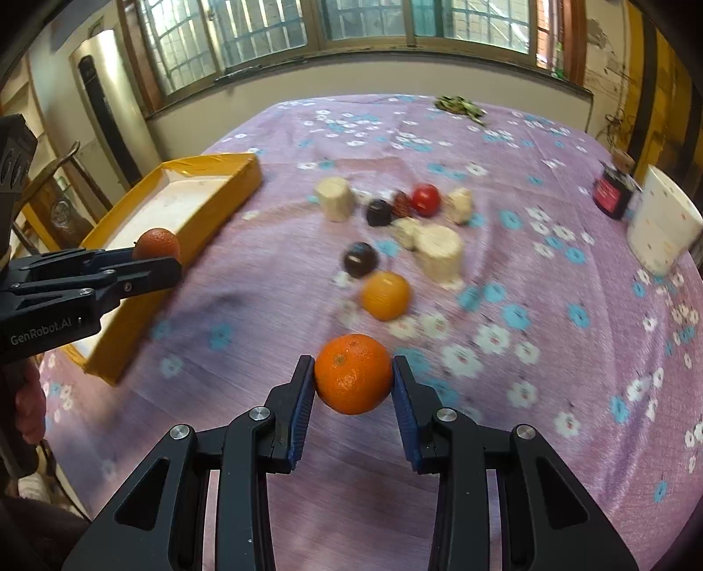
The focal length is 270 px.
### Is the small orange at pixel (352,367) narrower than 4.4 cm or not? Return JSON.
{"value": true}

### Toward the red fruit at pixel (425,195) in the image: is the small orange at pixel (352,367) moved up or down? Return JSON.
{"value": "up"}

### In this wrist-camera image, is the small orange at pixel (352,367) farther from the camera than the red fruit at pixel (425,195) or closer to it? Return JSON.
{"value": "closer"}

